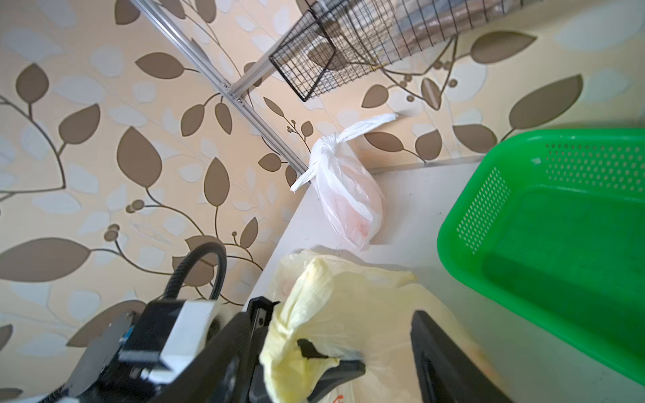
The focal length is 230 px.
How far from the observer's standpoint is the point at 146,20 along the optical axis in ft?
2.138

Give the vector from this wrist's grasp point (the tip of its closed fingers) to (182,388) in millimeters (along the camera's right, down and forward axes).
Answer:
(-39, -3, -35)

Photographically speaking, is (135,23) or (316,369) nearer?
(316,369)

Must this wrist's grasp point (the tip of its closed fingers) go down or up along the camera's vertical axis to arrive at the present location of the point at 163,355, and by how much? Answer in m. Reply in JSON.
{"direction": "down", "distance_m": 0.030}

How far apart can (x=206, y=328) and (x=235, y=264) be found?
0.745 m

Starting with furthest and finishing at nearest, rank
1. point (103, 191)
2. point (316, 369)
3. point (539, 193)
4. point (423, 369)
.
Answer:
1. point (103, 191)
2. point (539, 193)
3. point (316, 369)
4. point (423, 369)

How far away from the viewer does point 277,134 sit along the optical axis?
2.865ft

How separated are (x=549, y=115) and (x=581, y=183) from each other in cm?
13.3

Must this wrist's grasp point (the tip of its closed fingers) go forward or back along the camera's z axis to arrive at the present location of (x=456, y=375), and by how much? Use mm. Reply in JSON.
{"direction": "back", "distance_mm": 29}

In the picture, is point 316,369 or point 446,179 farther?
point 446,179

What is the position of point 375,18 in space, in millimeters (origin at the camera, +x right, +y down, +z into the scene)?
(84, -298, 404)

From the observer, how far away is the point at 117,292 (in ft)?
1.995

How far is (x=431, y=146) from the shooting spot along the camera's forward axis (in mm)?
584

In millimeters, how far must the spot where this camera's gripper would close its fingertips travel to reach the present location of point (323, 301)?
43

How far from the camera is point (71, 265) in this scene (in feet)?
1.822

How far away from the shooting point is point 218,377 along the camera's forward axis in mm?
74

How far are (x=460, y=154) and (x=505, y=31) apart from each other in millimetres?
260

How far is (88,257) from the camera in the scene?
574 millimetres

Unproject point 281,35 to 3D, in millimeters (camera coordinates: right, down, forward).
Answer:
(-110, -358, 534)

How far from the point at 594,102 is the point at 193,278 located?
1017 millimetres

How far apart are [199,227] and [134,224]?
0.162m

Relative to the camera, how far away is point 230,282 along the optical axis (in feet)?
2.626

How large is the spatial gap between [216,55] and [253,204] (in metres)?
0.463

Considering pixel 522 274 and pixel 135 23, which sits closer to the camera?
pixel 522 274

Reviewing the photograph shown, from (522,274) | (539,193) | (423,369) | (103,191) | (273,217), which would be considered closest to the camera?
(423,369)

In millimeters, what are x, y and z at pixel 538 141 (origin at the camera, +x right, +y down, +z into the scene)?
(336, -83, 359)

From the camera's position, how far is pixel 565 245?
33.5 centimetres
